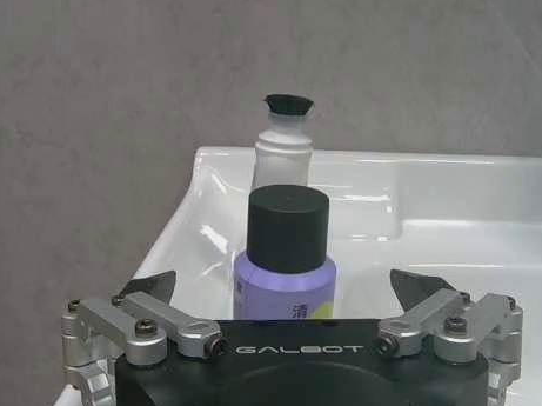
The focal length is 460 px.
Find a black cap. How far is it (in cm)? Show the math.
Position in the image: (288, 214)
Edge pixels: (248, 227), (326, 231)
Span in the image = √((326 - 248)² + (231 - 227)²) = 78 px
Physical span ≈ 3.2 cm
Depth = focal length × physical span / span in the image = 460 × 3.2 / 78 = 18.9 cm
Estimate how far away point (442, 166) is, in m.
0.49
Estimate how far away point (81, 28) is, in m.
0.49
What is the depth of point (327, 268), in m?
0.19
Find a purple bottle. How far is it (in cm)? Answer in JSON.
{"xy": [286, 275], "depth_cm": 18.5}
